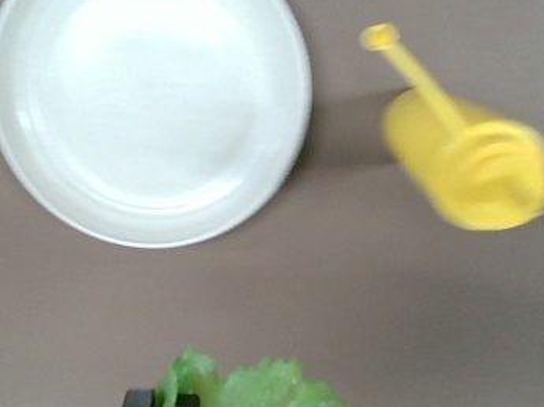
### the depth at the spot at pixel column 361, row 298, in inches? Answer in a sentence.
The depth of the spot at pixel column 361, row 298 is 17.1 in.

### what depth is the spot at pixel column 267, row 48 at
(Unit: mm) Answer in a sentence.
Relative to the camera, the spot at pixel column 267, row 48 sits at a depth of 370 mm.

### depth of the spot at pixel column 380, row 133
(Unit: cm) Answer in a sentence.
Relative to the camera, the spot at pixel column 380, row 133 sits at a depth of 40.1 cm.

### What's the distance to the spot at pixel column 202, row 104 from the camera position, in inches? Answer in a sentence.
The spot at pixel column 202, row 104 is at a depth of 15.3 in.

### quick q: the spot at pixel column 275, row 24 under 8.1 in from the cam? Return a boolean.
false

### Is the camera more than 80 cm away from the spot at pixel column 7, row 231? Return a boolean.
false

